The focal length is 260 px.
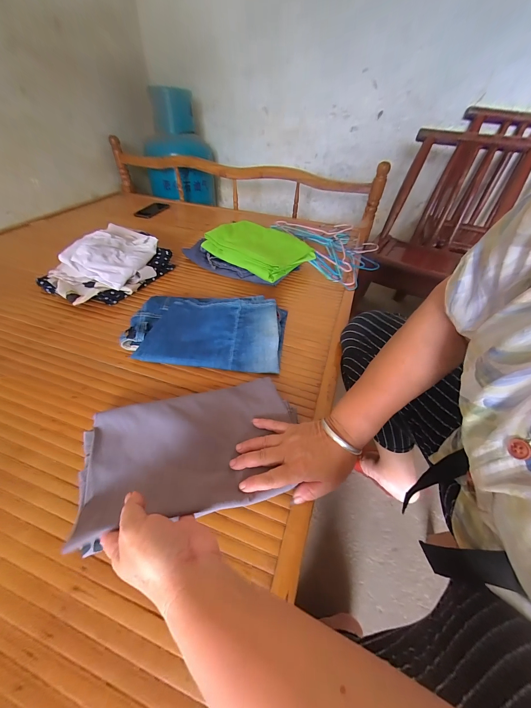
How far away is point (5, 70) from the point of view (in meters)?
0.79

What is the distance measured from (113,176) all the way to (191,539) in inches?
60.06

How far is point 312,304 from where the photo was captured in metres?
0.66

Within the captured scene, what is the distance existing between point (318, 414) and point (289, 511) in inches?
5.86

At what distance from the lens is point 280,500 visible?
332mm

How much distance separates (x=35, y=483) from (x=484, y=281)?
55.0 centimetres

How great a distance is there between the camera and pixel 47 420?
0.40m

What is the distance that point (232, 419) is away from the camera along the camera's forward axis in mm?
381

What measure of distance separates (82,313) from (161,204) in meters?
0.85

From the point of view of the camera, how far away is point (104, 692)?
0.23m

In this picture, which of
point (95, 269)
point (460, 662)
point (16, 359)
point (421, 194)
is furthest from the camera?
point (421, 194)

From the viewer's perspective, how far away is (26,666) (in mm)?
232

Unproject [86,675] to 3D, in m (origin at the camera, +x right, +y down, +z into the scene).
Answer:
(-0.160, 0.287, 0.230)

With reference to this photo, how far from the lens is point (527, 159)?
2.683 feet

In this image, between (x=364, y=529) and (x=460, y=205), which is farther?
(x=460, y=205)

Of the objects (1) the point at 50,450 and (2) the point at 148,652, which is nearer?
(2) the point at 148,652

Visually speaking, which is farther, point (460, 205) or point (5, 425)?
point (460, 205)

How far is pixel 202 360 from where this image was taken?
469 mm

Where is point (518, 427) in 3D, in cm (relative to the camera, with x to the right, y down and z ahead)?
(16.3, 4.8, 16.6)

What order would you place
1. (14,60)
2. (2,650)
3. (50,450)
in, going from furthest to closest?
(14,60) > (50,450) > (2,650)

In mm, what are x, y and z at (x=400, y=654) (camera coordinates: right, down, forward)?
(111, 246, 212)

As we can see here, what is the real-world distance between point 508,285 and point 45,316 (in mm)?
767

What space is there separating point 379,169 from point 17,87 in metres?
1.24
